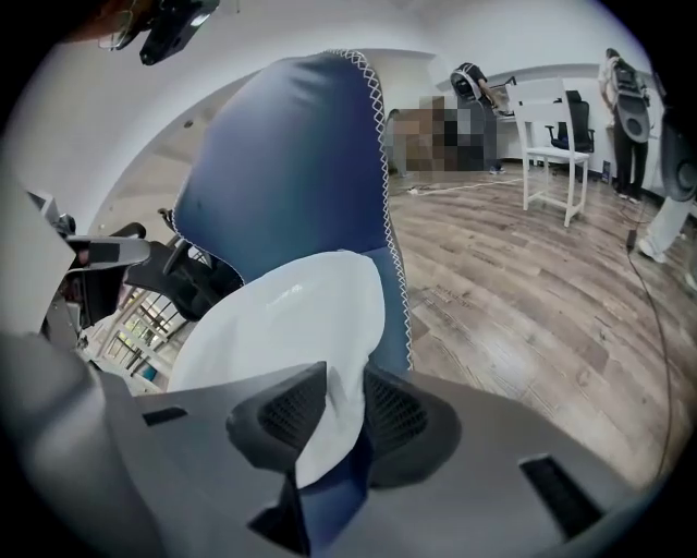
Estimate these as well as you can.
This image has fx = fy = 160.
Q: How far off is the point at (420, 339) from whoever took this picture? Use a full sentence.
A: In this image, the depth of the point at (420, 339) is roughly 562 millimetres.
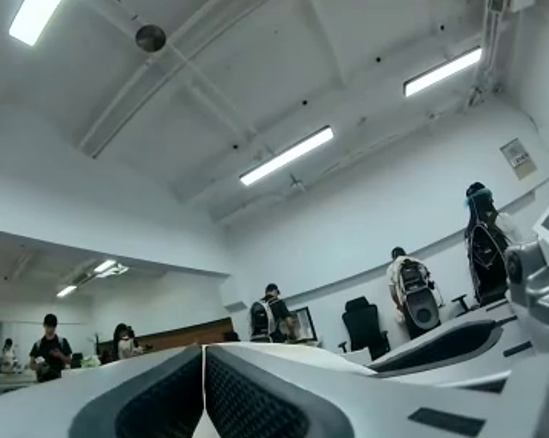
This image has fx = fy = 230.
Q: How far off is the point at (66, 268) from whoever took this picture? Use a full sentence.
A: In this image, the depth of the point at (66, 268) is roughly 3723 millimetres.
